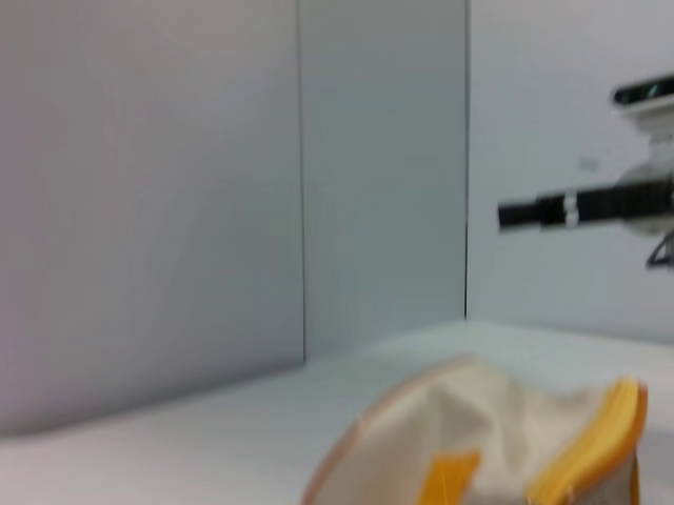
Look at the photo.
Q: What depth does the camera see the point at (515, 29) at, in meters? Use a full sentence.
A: From the viewpoint of this photo, the point at (515, 29) is 1.047 m away.
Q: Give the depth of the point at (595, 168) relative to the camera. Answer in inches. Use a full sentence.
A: The point at (595, 168) appears at a camera distance of 38.9 in.
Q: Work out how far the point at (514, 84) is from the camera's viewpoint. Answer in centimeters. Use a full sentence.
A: In this image, the depth of the point at (514, 84) is roughly 105.4 cm.
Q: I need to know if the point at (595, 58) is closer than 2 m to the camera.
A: yes
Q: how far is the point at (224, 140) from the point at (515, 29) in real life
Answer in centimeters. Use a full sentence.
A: The distance from the point at (515, 29) to the point at (224, 140) is 58.5 cm.
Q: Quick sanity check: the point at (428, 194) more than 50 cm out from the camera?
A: yes
